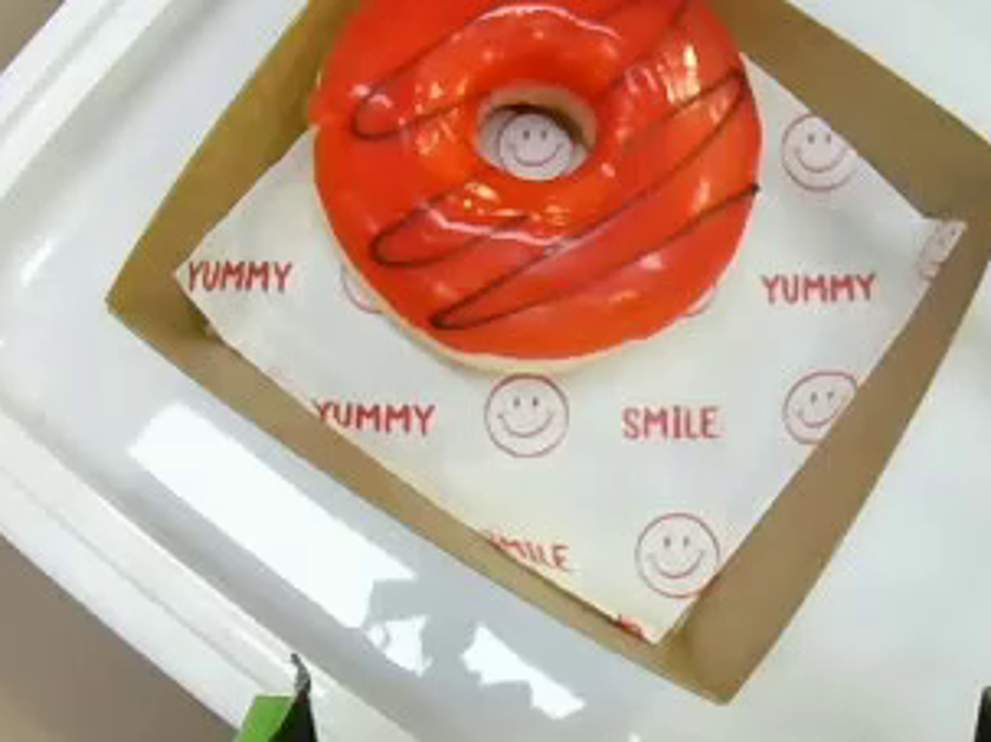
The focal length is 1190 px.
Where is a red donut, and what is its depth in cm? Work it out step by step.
Position in the image: (560, 21)
Opposite edges: (323, 209), (745, 77)
Size in pixels = √((745 - 323)² + (209 - 77)²) = 442 px
Actual size ≈ 8.6 cm
Depth = focal length · actual size / size in pixels = 1190 · 8.6 / 442 = 23.2 cm
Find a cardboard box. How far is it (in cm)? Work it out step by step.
Position in the image: (923, 151)
Opposite edges: (271, 53), (889, 453)
Size in pixels = √((889 - 271)² + (453 - 53)²) = 736 px
Actual size ≈ 14.7 cm
Depth = focal length · actual size / size in pixels = 1190 · 14.7 / 736 = 23.8 cm
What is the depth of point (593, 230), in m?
0.220
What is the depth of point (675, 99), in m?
0.225
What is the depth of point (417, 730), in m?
0.231
